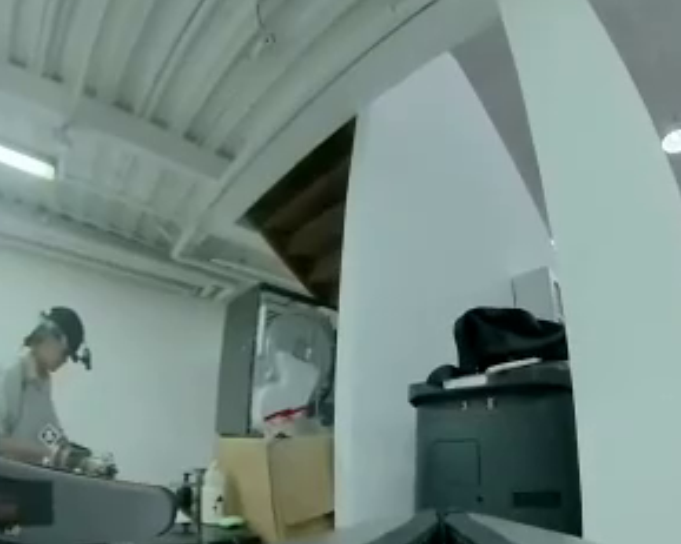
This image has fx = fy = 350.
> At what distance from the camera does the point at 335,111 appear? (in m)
Approx. 1.749 m.
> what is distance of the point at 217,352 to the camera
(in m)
Approx. 3.596 m.
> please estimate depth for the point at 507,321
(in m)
Approx. 0.974 m.
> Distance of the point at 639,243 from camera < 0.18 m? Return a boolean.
False
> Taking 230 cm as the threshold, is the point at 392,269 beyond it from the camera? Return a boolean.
False
